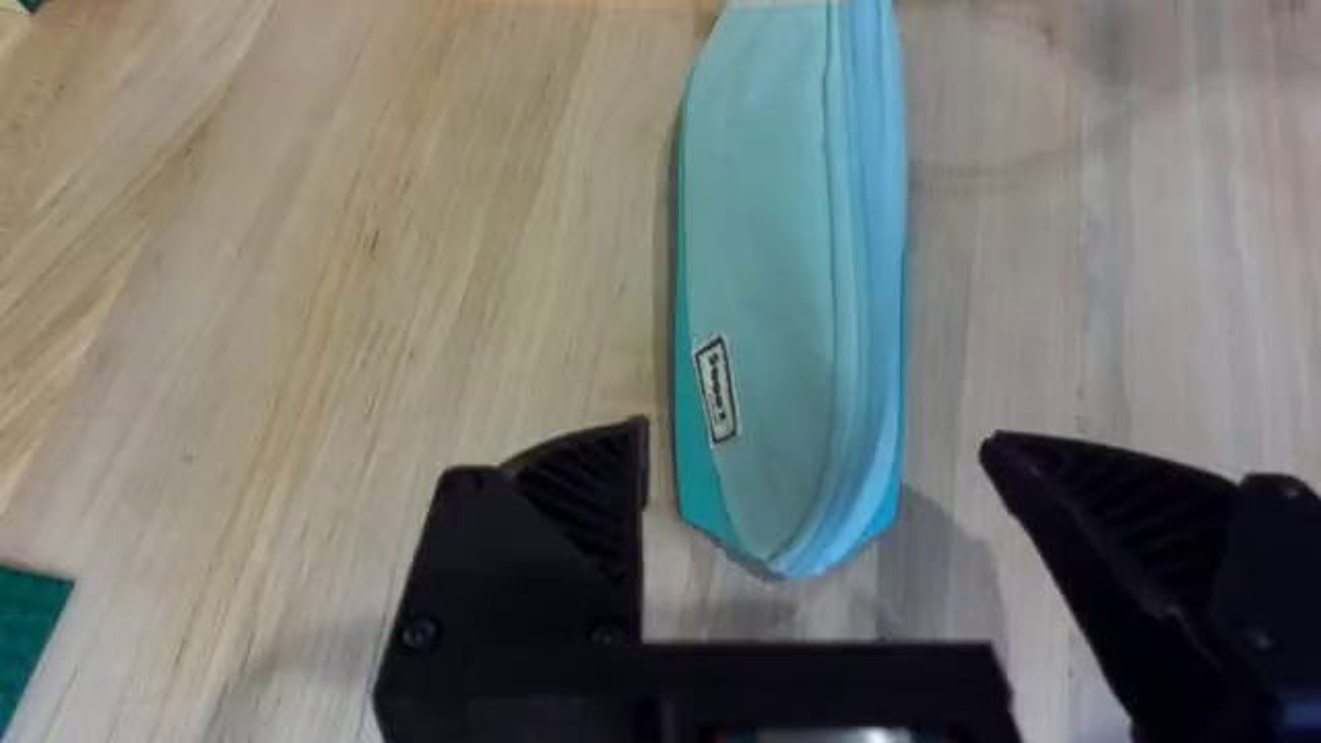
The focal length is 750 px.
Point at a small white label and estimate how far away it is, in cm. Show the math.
Position in the image: (713, 353)
Endpoints: (708, 343), (728, 440)
Span in the image = √((728 - 708)² + (440 - 343)²) = 99 px
Real span ≈ 3.3 cm
Distance from the camera = focal length · real span / span in the image = 750 · 3.3 / 99 = 25.0 cm
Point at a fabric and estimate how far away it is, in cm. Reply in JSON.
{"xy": [791, 131], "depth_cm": 22.1}
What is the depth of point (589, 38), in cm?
33.8
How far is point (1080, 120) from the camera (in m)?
0.34
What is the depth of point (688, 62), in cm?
33.7
